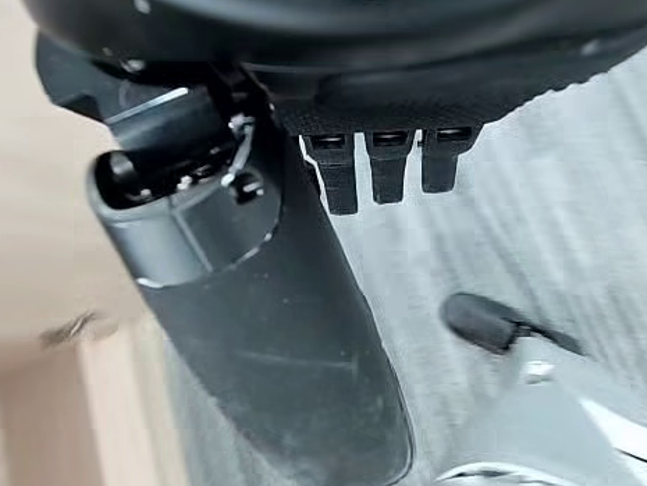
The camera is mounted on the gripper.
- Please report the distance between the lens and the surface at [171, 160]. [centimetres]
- roughly 6.4 centimetres
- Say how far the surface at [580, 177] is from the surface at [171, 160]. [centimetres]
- roughly 60.1 centimetres
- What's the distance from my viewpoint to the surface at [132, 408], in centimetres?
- roughly 62.9 centimetres
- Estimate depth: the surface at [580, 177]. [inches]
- roughly 21.2 inches
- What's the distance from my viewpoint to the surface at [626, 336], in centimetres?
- roughly 50.2 centimetres
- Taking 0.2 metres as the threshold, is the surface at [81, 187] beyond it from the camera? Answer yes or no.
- yes
